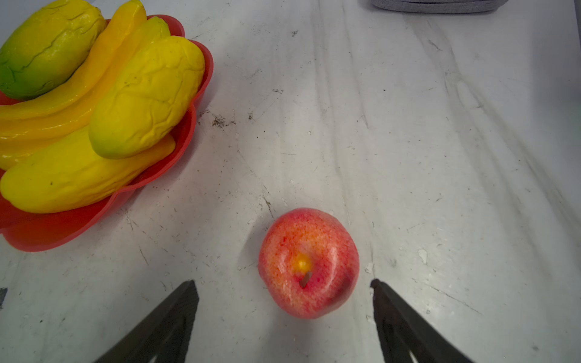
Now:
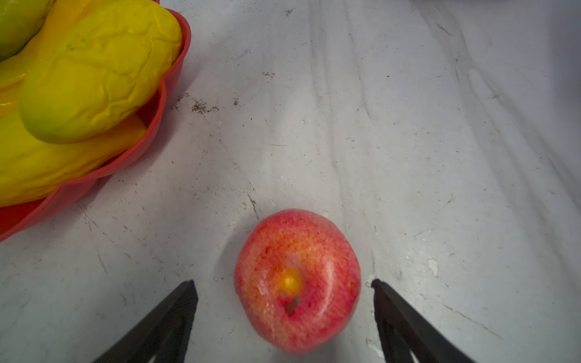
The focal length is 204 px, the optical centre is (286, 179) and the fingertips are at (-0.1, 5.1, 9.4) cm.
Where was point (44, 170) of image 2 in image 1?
[99, 180]
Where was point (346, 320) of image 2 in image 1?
[347, 292]
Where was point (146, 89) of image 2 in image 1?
[179, 112]
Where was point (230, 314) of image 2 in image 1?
[252, 296]
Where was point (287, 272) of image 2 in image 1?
[300, 256]
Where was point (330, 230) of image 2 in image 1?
[333, 223]
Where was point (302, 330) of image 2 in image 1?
[313, 299]
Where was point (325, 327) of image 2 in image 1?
[331, 296]
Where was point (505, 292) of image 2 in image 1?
[484, 276]
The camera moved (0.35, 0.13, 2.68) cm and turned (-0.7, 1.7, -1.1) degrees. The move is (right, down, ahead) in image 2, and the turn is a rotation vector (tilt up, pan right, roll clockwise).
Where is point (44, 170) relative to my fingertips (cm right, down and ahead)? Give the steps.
Same point in image 1: (99, 180)
Lens distortion: small
Without the rotation = (99, 180) rotated by (0.7, -1.7, 1.1) degrees = (88, 174)
Parallax in x = 88 − 44 = 44 px
Pixels from centre = 88 − 286 = -198 px
Depth = (focal length × move right − pixels from centre × move ahead) ÷ parallax = (204 × 0.35 − (-198) × 2.68) ÷ 44 = (71.4 − (-530.64)) ÷ 44 = 602.04 ÷ 44 = 13.7 cm
Right of the camera = (x − centre x) × depth ÷ focal length = (44 − 286) × 13.7 ÷ 204 = -16.3 cm
Down from the camera = (y − centre y) × depth ÷ focal length = (170 − 179) × 13.7 ÷ 204 = -0.6 cm
Offset = (right, down, depth) − fingertips = (-16.3, -0.6, 13.7) − (-0.1, 5.1, 9.4) = (-16.2, -5.7, 4.3) cm
Would closing now pinch that exact spot? no
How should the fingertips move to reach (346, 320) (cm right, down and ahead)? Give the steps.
Same point in image 1: (347, 292)
Lens distortion: small
Without the rotation = (347, 292) rotated by (0.7, -1.7, 1.1) degrees = (338, 289)
Parallax in y = 289 − 320 = -31 px
Pixels from centre = 289 − 179 = 110 px
Depth = (focal length × move down − pixels from centre × move ahead) ÷ parallax = (204 × 0.13 − 110 × 2.68) ÷ (-31) = (26.52 − 294.8) ÷ (-31) = -268.28 ÷ (-31) = 8.7 cm
Right of the camera ≈ 2.6 cm
Down from the camera ≈ 5.6 cm
Offset = (right, down, depth) − fingertips = (2.6, 5.6, 8.7) − (-0.1, 5.1, 9.4) = (2.7, 0.5, -0.7) cm
Would closing now pinch that exact spot? maybe
